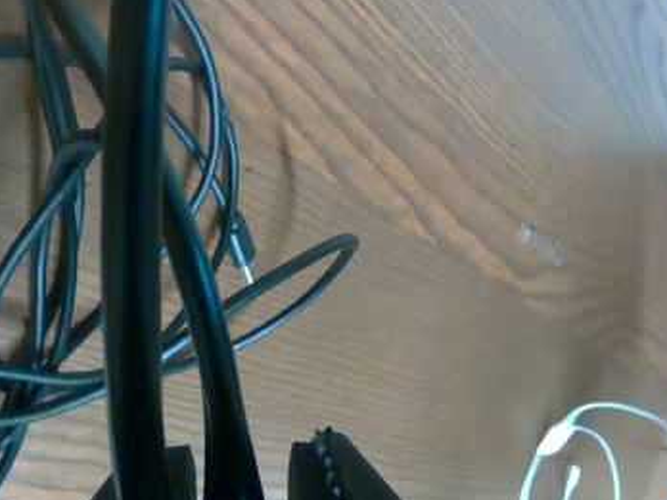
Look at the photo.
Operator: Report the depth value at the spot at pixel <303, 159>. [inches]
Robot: 11.9
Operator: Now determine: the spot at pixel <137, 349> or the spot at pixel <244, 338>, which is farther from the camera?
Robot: spot at pixel <244, 338>
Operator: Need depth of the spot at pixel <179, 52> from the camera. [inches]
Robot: 9.4
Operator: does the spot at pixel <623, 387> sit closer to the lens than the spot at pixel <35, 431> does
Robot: no
